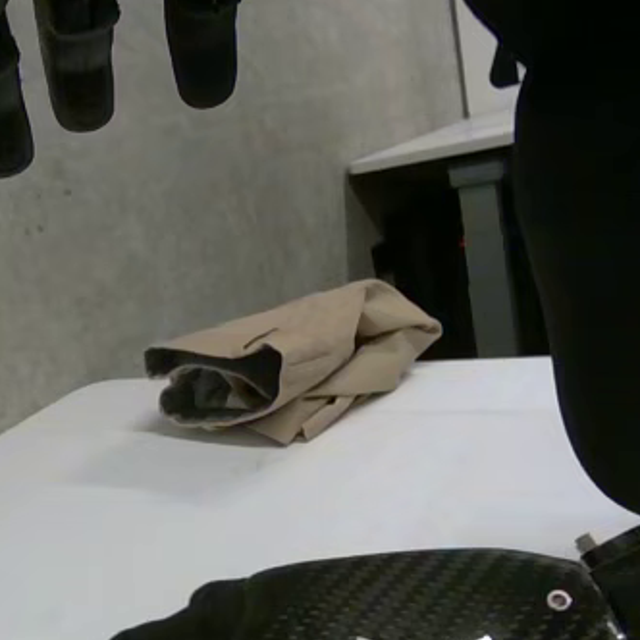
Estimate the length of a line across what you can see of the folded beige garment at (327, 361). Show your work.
Actual span ≈ 27.2 cm
Edge pixels: (164, 414), (439, 325)
Apparent span = √((439 − 164)² + (414 − 325)²) = 289 px
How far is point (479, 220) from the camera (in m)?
1.617
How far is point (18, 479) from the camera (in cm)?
72.5
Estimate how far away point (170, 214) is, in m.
1.178
